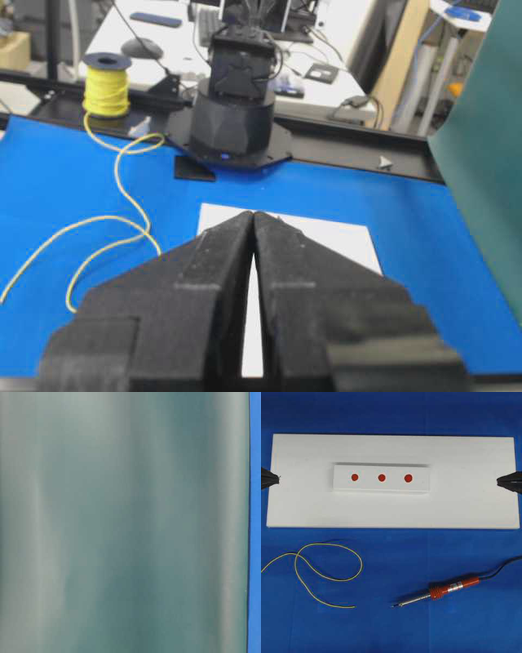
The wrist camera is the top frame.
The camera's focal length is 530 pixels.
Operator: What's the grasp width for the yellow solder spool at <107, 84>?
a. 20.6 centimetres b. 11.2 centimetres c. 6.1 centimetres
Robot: c
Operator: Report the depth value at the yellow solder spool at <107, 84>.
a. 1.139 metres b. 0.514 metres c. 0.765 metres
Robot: c
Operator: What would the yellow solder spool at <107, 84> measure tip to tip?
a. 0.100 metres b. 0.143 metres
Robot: a
